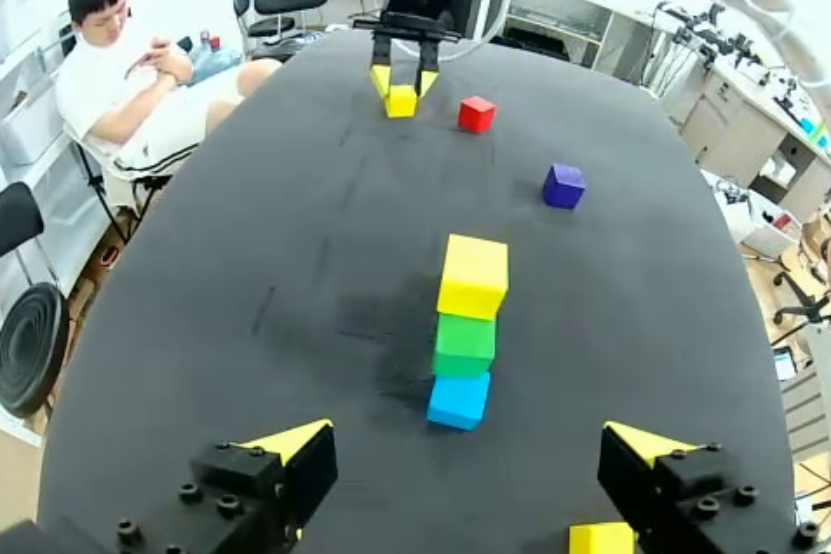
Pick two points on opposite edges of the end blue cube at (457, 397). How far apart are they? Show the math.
Actual size ≈ 3.0 cm
Edge pixels: (433, 392), (484, 403)
Size in pixels = √((484 − 433)² + (403 − 392)²) = 52 px
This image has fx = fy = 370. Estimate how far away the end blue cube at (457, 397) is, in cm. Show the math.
Depth = focal length × actual size / size in pixels = 370 × 3.0 / 52 = 21.3 cm
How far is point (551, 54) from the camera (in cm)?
212.6
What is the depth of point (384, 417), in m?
0.22
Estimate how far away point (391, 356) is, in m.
0.24
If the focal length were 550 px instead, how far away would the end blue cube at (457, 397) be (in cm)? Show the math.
Depth = focal length × actual size / size in pixels = 550 × 3.0 / 52 = 31.7 cm
